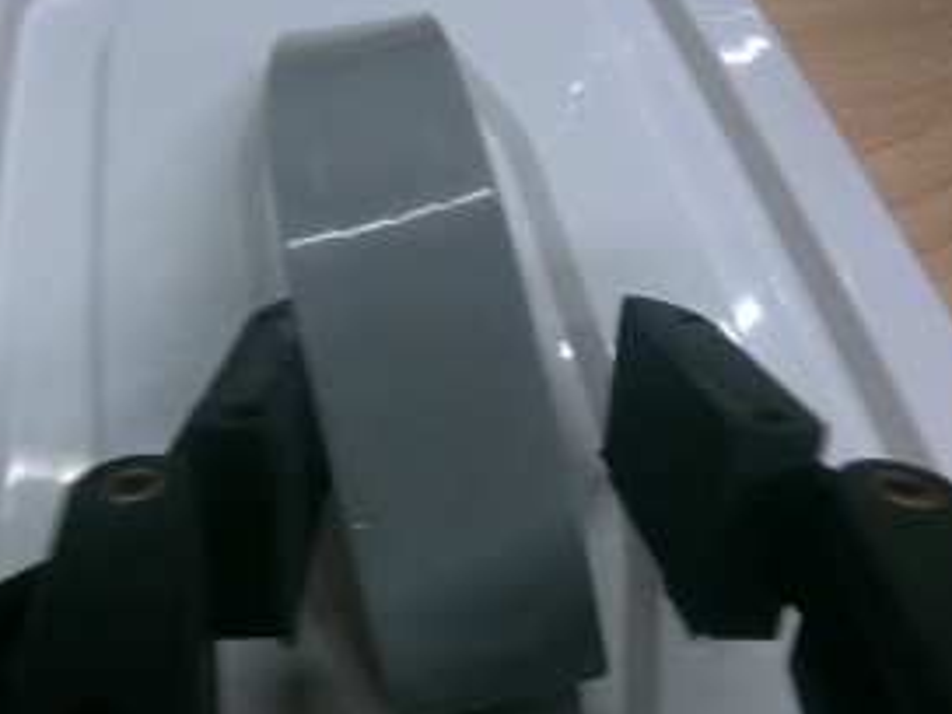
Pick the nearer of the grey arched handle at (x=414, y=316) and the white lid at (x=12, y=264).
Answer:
The grey arched handle
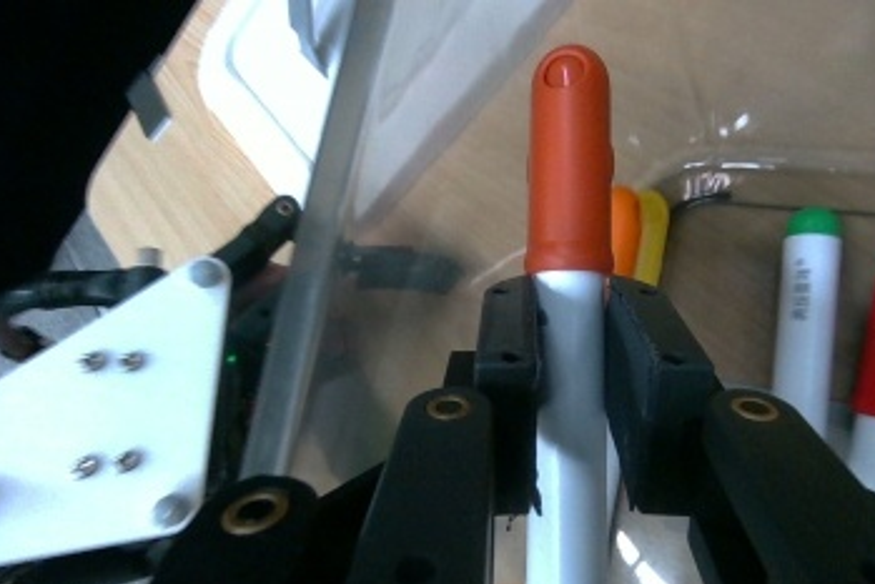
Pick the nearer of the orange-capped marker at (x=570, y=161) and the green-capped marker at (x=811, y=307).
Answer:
The orange-capped marker
